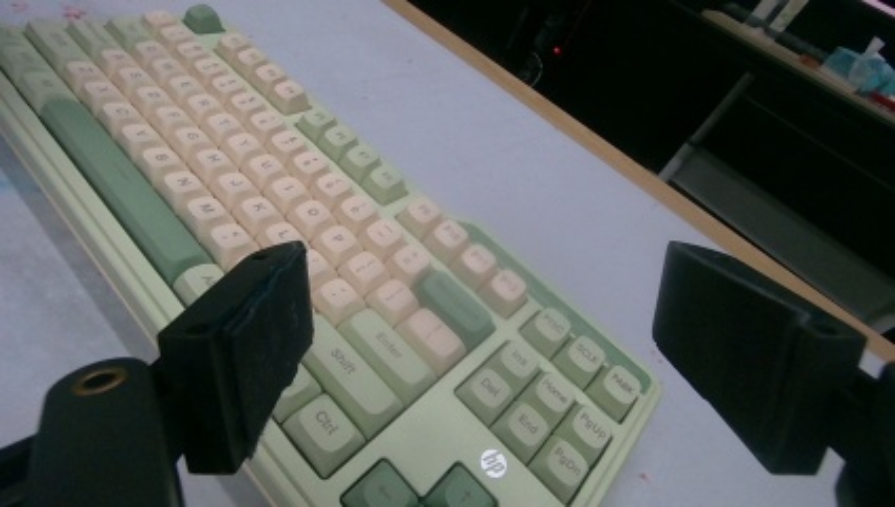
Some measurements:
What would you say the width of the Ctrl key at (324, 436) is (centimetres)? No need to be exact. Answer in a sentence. The breadth of the Ctrl key at (324, 436) is about 2 centimetres.
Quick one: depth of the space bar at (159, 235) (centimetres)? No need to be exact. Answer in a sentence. In this image, the depth of the space bar at (159, 235) is roughly 18 centimetres.
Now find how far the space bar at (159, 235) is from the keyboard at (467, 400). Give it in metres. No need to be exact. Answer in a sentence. Between the keyboard at (467, 400) and the space bar at (159, 235), the distance is 0.14 metres.
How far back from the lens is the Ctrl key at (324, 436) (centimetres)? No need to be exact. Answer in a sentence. The camera sees the Ctrl key at (324, 436) at a depth of 15 centimetres.
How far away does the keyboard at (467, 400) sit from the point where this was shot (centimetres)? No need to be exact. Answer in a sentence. The distance between the lens and the keyboard at (467, 400) is 18 centimetres.
